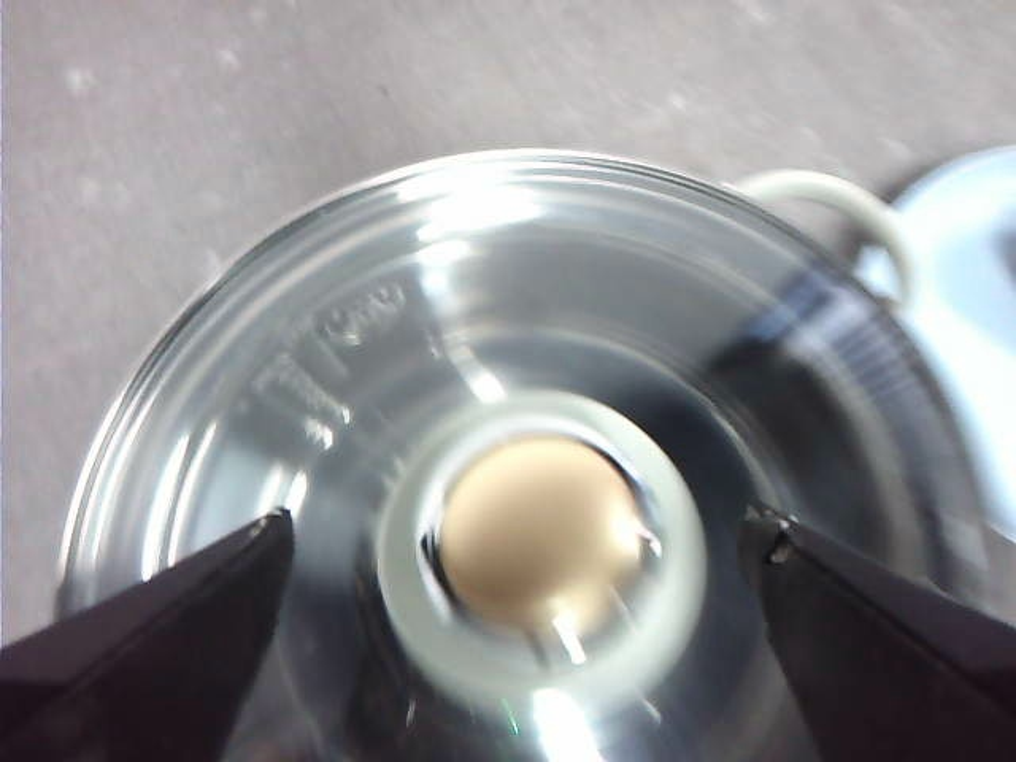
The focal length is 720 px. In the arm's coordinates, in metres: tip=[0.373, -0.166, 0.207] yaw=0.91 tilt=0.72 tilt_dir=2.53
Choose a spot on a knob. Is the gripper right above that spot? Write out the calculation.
Knob: at (540, 531)
Where the gripper would land: (522, 537)
Offset right in the image ≈ 0.003 m
Offset up in the image ≈ 0.001 m
Image right, in the arm's axes = (cos(yaw), sin(yaw)) = (cos(0.91), sin(0.91)) = (0.614, 0.790)
Image up, in the arm's axes = (-sin(yaw), cos(yaw)) = (-0.790, 0.614)
Move = offset right × image right + offset up × image up = 0.003 × (0.614, 0.790) + 0.001 × (-0.790, 0.614) = (0.001, 0.003) m
Target = tip + move = (0.373, -0.166) + (0.001, 0.003) = (0.374, -0.163) m
Distance to move = √(0.001² + 0.003²) = 0.003 m
Lined up (within 0.02 m)? 0.003 < 0.02, so yes
